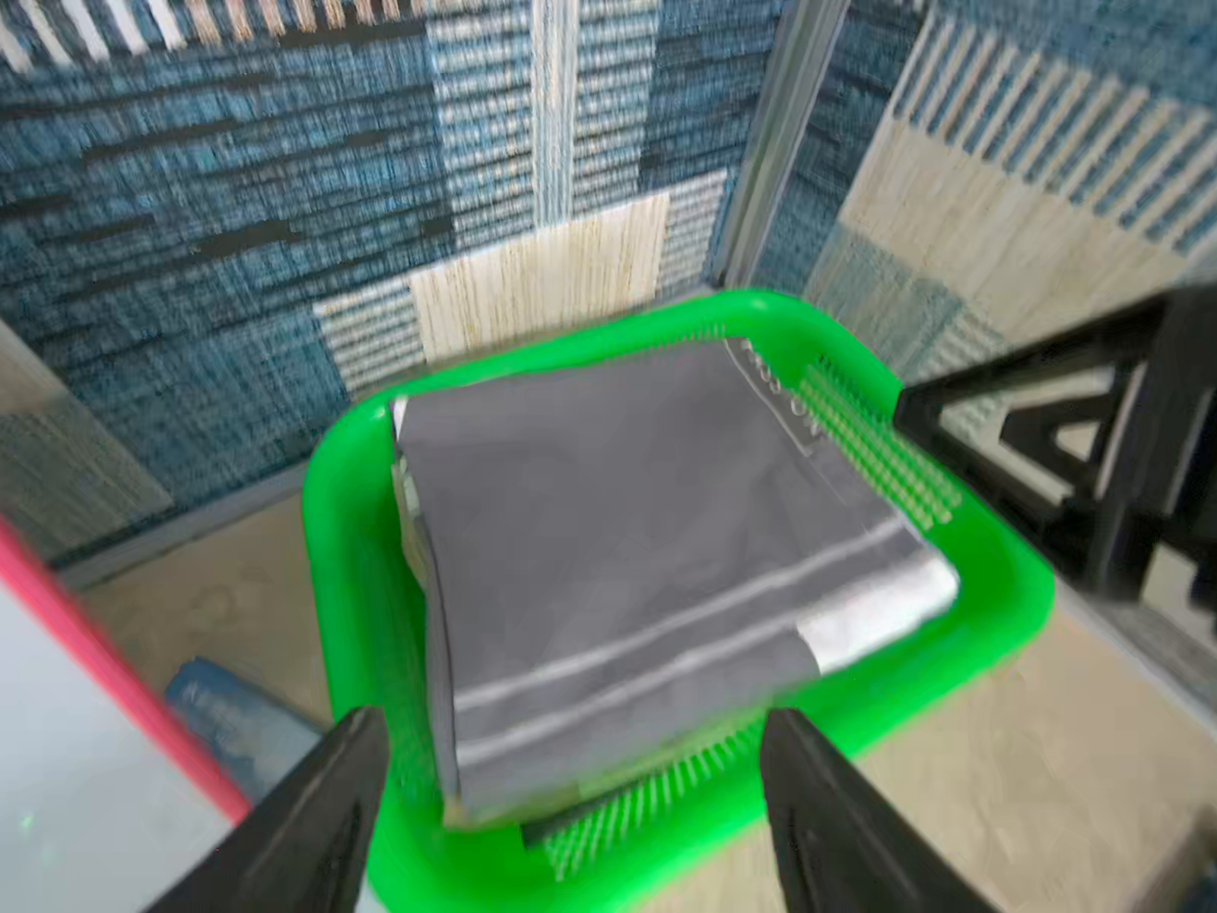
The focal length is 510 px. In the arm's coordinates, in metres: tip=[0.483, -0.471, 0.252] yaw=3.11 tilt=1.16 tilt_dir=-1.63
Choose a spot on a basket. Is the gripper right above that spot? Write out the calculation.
Basket: at (610, 860)
Going straight down, the gripper lands at: (557, 825)
Error right in the image ≈ 0.020 m
Error up in the image ≈ -0.012 m
Image right, in the arm's axes = (cos(yaw), sin(yaw)) = (cos(3.11), sin(3.11)) = (-1.000, 0.032)
Image up, in the arm's axes = (-sin(yaw), cos(yaw)) = (-0.032, -1.000)
Move = error right · image right + error up · image up = 0.020 · (-1.000, 0.032) + (-0.012) · (-0.032, -1.000) = (-0.020, 0.013) m
New position = tip + move = (0.483, -0.471) + (-0.020, 0.013) = (0.463, -0.458) m
Length of the move = √((-0.020)² + 0.013²) = 0.024 m
Lined up (within 0.02 m)? 0.024 ≥ 0.02, so no
